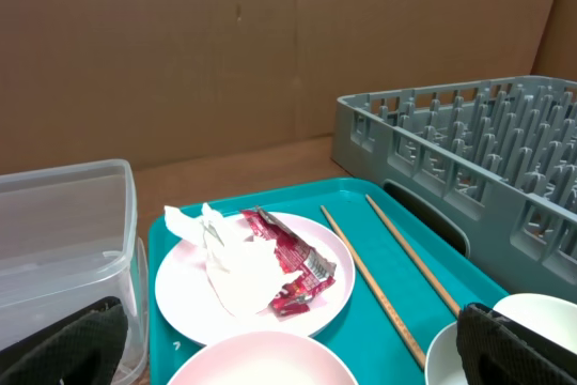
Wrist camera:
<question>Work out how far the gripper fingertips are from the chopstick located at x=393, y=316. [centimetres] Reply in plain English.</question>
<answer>The chopstick located at x=393, y=316 lies roughly 23.3 cm from the fingertips.</answer>
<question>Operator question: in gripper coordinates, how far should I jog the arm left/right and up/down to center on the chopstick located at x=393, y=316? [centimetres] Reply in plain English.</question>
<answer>In the gripper frame, pointing the fingers straight at the chopstick located at x=393, y=316 calls for a shift of 8.7 cm right and 15.4 cm down.</answer>
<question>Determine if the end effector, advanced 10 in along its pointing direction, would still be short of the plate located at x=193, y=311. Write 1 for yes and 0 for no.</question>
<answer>0</answer>
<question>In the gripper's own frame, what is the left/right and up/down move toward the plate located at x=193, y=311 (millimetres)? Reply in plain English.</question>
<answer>The sideways and vertical offset from the gripper's axis to the plate located at x=193, y=311 is 87 mm left and 154 mm down.</answer>
